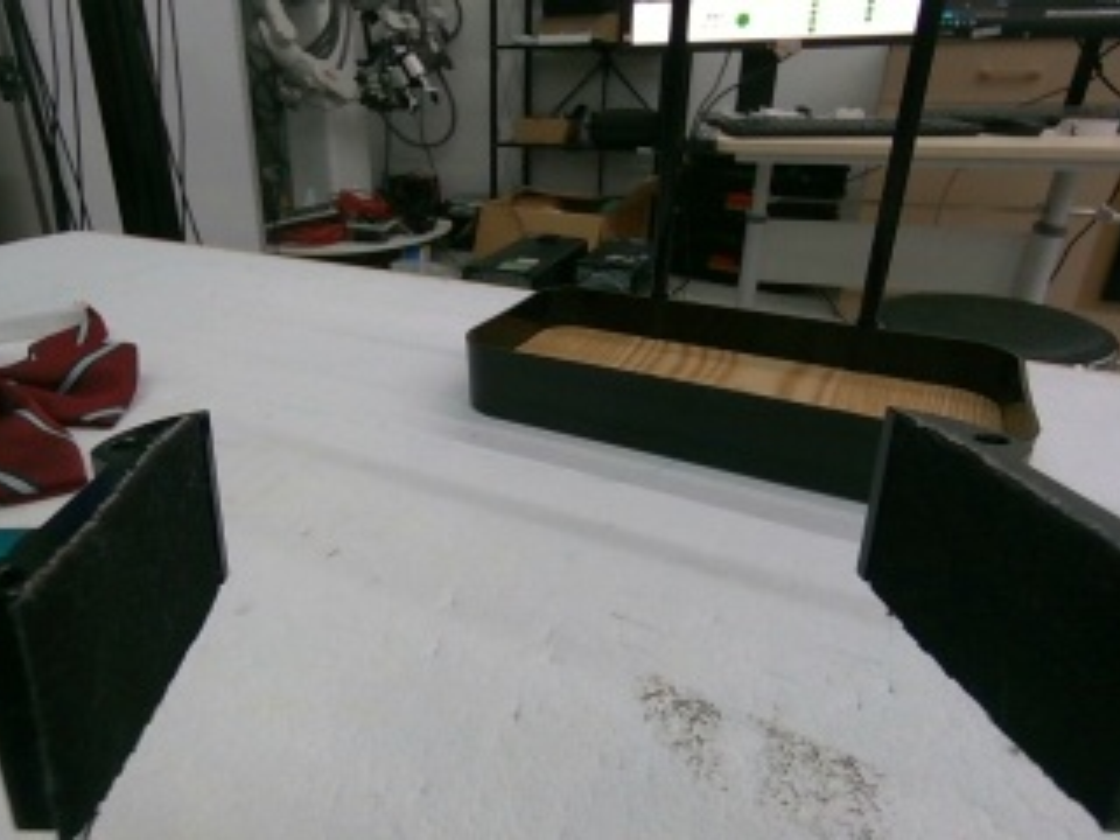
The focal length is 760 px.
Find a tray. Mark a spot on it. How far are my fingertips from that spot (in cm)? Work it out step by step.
Where the fingertips would meet: at (523, 462), depth ≈ 11.2 cm
Tray: at (785, 414), depth ≈ 24.7 cm
Ahead = object depth − fingertip depth = 24.7 − 11.2 = 13.5 cm
Right of the fingertips ≈ 9.6 cm
Down from the fingertips ≈ -0.8 cm
Distance = √(ahead² + right² + down²) = √(13.5² + 9.6² + (-0.8)²) = 16.6 cm
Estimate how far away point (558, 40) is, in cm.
281.1
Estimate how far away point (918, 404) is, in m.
0.293
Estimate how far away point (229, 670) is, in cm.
18.4
